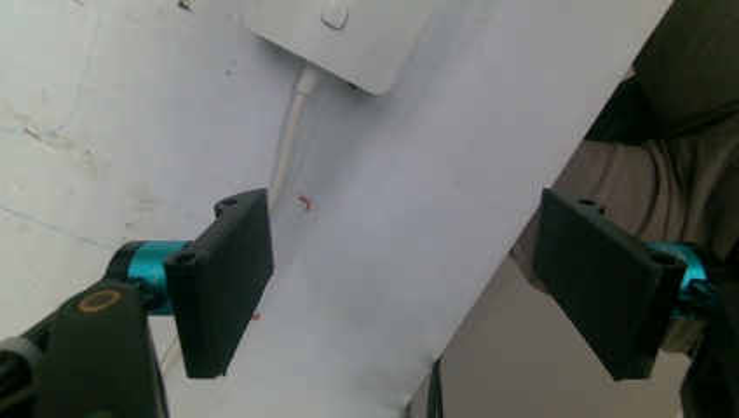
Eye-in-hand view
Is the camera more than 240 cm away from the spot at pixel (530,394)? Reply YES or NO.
NO
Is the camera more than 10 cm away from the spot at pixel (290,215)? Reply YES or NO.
YES
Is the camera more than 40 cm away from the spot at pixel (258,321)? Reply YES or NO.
NO
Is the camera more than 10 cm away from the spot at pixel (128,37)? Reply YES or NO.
YES
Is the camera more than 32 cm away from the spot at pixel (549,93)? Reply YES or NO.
NO
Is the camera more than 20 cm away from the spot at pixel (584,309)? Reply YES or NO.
NO
